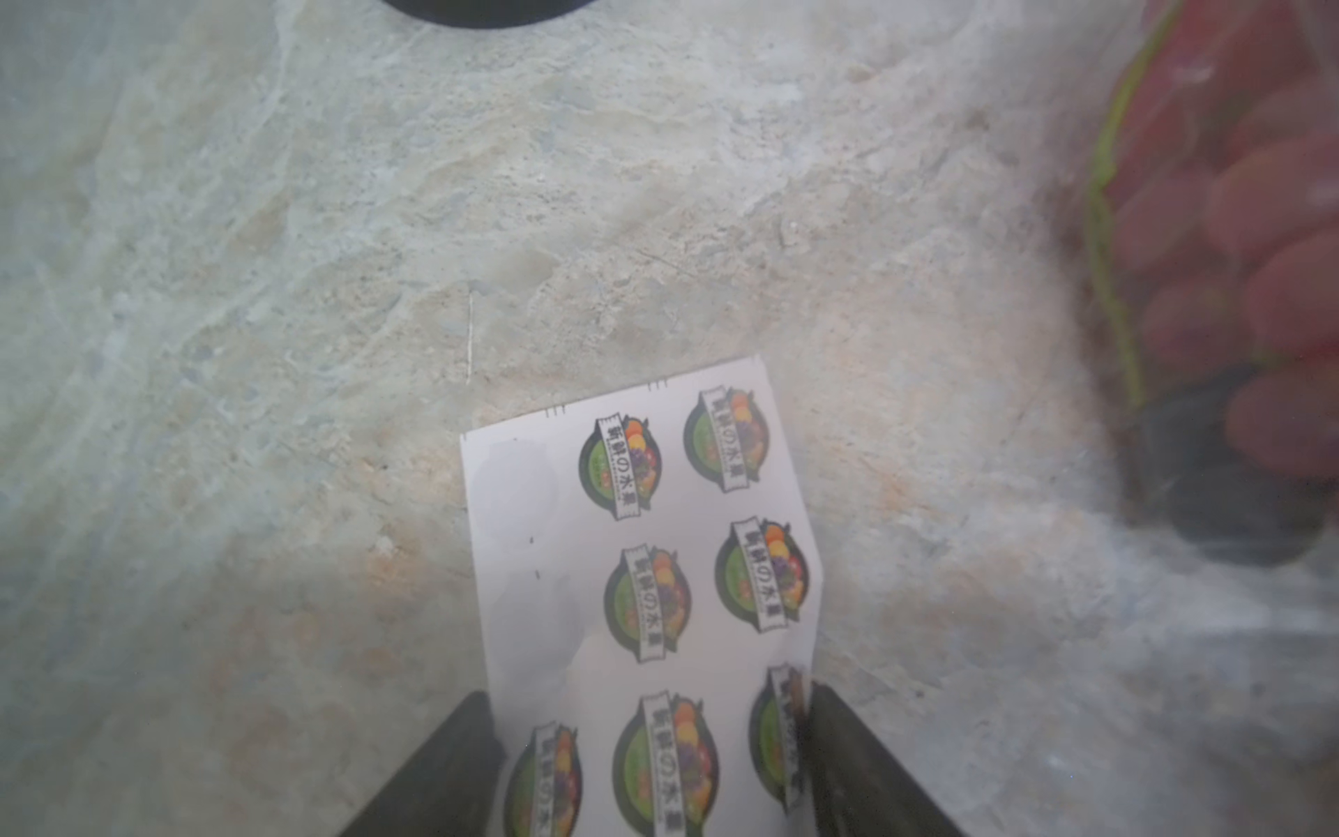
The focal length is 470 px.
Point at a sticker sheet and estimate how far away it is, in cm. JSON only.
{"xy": [648, 568], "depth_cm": 9.9}
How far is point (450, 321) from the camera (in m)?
0.119
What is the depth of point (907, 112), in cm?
12.9
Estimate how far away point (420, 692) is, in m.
0.098
